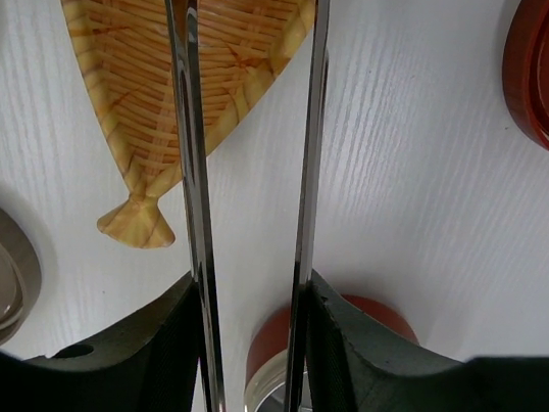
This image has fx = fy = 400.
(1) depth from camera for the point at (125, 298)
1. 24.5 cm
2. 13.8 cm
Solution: 1
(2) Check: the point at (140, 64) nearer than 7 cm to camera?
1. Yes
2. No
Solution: 2
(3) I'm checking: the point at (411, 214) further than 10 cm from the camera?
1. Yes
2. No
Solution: 1
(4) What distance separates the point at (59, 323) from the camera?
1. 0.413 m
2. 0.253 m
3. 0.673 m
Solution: 2
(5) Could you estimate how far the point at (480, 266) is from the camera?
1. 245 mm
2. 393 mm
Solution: 1
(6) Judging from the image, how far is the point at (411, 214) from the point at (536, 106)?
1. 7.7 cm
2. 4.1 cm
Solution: 1
